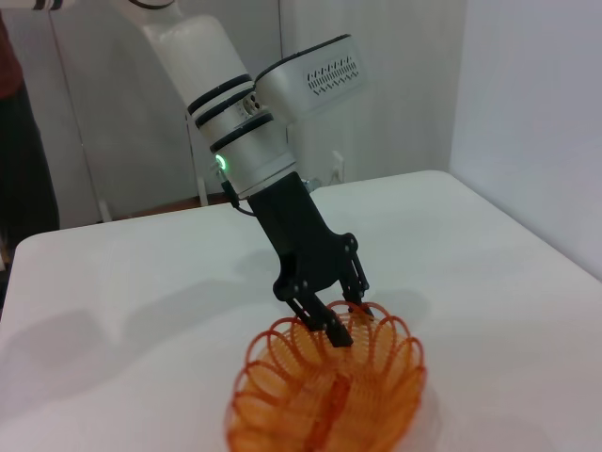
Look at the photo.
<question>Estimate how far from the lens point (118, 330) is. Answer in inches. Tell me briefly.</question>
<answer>From the viewpoint of this photo, point (118, 330) is 22.3 in away.</answer>
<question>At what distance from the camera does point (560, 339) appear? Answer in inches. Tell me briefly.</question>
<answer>Measured from the camera, point (560, 339) is 22.1 in away.</answer>
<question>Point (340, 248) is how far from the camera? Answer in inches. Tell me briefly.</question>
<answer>From the viewpoint of this photo, point (340, 248) is 18.1 in away.</answer>
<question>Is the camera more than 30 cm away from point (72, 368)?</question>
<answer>yes</answer>
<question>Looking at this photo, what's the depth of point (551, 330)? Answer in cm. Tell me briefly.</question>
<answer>The depth of point (551, 330) is 57.3 cm.</answer>
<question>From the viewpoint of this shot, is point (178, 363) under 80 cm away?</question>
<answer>yes</answer>
